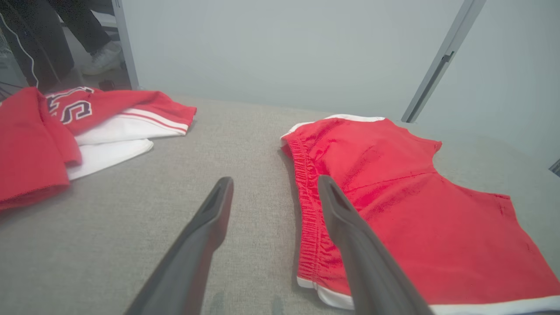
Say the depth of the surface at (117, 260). 6.9 inches
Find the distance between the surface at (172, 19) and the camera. 23.1 inches
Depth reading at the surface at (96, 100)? 10.9 inches
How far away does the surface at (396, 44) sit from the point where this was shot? 25.9 inches
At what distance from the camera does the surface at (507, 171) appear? 15.6 inches
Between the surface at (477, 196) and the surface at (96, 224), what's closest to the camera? the surface at (96, 224)
